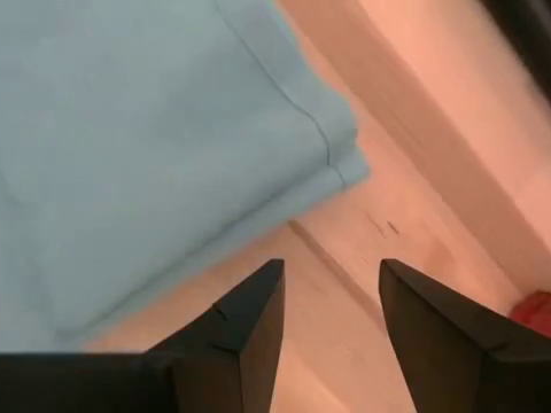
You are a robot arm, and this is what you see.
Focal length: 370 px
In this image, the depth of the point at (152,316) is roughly 15.3 cm.
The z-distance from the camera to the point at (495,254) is 18.2 cm.
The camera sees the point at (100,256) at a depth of 14.9 cm.
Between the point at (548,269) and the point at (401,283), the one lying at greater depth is the point at (548,269).
